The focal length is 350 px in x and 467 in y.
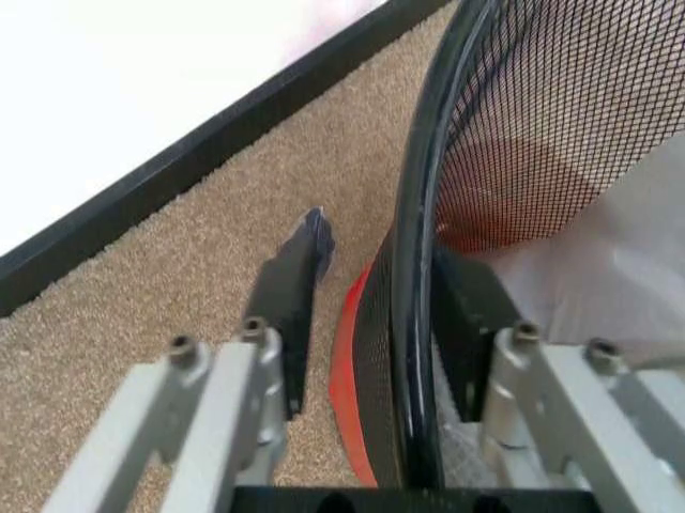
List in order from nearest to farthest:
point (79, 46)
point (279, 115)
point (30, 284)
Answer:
1. point (79, 46)
2. point (30, 284)
3. point (279, 115)

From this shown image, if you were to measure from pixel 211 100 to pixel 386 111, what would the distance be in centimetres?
19.2

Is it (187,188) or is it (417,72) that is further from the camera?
(417,72)

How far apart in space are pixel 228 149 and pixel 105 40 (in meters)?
0.144

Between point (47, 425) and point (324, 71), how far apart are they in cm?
33.5

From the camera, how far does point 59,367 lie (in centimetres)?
28.7

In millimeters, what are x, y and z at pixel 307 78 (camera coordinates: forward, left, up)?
(338, 31, 132)

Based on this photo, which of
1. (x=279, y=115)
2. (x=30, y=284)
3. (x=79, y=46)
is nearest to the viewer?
(x=79, y=46)

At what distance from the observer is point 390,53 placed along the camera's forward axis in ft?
1.322

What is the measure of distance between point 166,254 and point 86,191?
0.074 m

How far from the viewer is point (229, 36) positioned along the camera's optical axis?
25.1 cm

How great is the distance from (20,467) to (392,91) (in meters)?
0.424

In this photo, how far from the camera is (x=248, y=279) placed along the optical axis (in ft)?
1.079

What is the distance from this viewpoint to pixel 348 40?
0.344m

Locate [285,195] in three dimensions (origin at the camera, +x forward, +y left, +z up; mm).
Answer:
(351, 54, 49)

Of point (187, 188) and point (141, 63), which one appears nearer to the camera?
point (141, 63)

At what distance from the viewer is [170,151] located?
29.0 centimetres

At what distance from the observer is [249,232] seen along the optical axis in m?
0.338

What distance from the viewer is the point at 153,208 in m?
0.316

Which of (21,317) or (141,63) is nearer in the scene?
(141,63)

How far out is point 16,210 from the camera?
0.760ft

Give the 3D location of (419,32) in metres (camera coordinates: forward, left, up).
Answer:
(0.417, -0.096, 0.205)

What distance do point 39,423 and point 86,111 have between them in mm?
196
